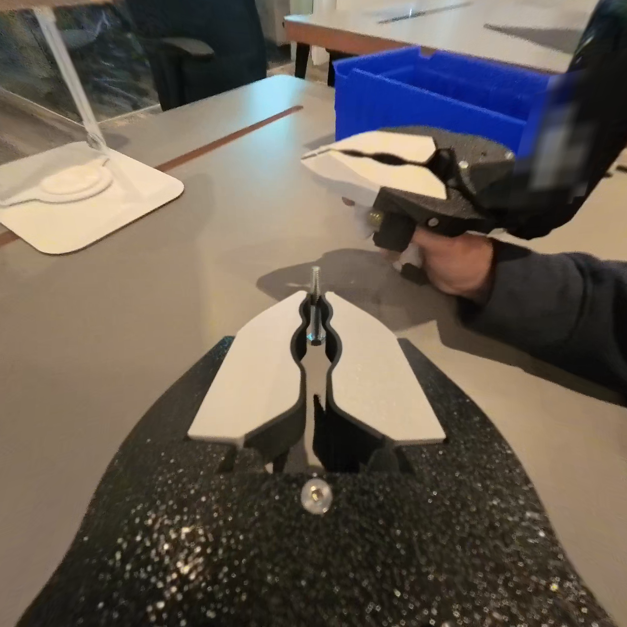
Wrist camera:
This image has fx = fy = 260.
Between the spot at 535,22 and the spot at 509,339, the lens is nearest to the spot at 509,339.
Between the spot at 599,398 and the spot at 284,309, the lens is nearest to the spot at 284,309.
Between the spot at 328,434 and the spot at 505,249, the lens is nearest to the spot at 328,434.
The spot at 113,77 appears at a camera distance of 228 cm.
